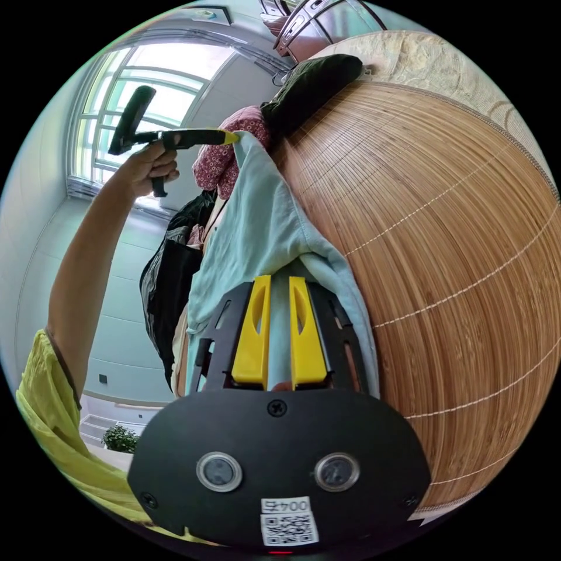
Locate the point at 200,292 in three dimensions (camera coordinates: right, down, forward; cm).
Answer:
(-20.6, 2.2, 39.8)

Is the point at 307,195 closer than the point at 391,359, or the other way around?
the point at 391,359

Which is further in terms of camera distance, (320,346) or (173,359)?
(173,359)

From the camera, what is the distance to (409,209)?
0.10m

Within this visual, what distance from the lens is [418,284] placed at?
90 millimetres

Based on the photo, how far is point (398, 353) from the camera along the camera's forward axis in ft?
0.30

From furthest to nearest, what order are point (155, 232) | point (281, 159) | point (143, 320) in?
point (155, 232), point (143, 320), point (281, 159)

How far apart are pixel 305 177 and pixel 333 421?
28.6 centimetres

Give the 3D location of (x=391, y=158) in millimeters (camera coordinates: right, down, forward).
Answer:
(117, -131, 114)

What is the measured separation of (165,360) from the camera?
89.6cm

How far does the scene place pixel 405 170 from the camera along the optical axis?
0.337 feet

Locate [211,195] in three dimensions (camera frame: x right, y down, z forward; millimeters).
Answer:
(-447, -584, 932)

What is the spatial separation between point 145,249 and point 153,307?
1913 mm

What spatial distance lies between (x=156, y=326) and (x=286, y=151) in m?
1.11

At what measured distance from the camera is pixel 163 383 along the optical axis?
1529 mm

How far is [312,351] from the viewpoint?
2.72 inches

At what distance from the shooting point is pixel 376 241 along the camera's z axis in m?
0.12

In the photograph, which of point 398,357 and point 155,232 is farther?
point 155,232

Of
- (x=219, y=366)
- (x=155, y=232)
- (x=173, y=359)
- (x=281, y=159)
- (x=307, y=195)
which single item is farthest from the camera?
(x=155, y=232)

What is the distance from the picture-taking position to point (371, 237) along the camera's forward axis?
12.8 cm

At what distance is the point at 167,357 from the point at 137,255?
1954 millimetres

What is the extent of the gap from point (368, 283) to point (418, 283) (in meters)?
0.04
